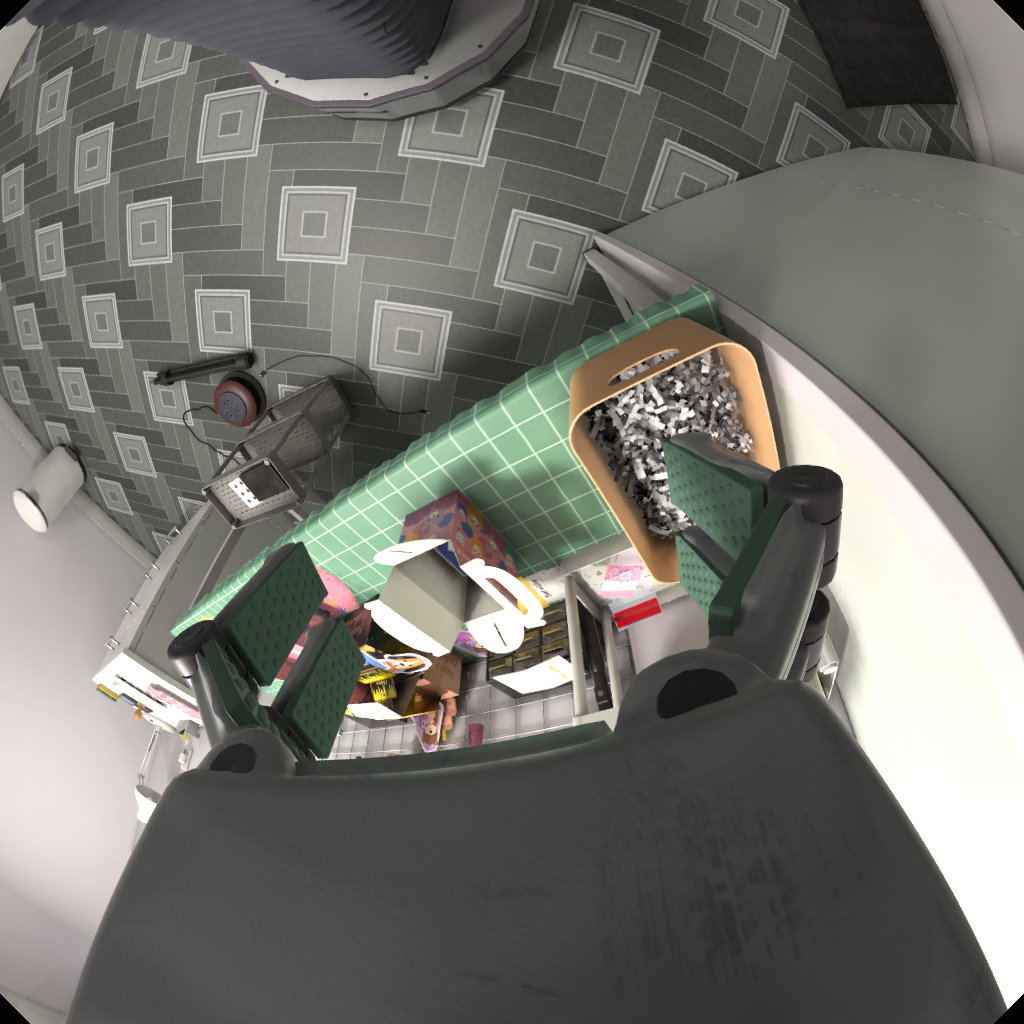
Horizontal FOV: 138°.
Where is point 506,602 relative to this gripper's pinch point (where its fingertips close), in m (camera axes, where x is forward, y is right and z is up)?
(0.293, -0.001, -0.075)

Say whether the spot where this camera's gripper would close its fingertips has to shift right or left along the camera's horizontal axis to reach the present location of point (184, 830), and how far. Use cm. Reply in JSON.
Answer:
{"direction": "left", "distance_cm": 3.2}

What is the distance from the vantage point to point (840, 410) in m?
0.191

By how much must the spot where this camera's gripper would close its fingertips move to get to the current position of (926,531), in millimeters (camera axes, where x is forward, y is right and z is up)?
(6, 204, 7)

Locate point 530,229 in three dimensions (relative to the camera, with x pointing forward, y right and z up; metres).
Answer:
(0.858, 0.044, 0.675)

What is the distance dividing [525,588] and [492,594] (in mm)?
34

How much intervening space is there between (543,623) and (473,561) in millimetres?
124

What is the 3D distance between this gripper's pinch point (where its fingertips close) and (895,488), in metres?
0.207

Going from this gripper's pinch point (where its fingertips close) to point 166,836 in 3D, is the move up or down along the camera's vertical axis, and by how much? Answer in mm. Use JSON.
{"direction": "down", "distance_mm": 21}

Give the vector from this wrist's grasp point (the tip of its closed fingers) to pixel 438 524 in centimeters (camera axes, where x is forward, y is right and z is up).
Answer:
(32.0, -7.3, 0.3)

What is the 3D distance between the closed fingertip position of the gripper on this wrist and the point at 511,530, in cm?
39.3

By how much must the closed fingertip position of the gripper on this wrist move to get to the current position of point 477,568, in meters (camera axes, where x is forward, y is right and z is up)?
(0.257, -0.027, -0.035)

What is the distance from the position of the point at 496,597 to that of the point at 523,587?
3.2 centimetres

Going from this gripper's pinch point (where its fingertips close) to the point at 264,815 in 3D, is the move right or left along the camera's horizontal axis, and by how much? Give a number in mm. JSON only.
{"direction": "left", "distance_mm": 20}

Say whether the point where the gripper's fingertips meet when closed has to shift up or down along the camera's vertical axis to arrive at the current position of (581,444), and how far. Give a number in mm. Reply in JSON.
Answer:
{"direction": "up", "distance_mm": 72}

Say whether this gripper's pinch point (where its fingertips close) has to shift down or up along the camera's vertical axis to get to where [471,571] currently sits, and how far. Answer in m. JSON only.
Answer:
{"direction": "down", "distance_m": 0.039}

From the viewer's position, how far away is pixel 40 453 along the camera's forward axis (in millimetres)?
1161

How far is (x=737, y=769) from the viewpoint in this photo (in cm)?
2.6

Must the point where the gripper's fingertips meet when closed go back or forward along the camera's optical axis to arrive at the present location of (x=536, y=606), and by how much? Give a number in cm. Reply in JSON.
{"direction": "forward", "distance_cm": 29.7}

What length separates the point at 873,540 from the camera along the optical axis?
0.667 feet
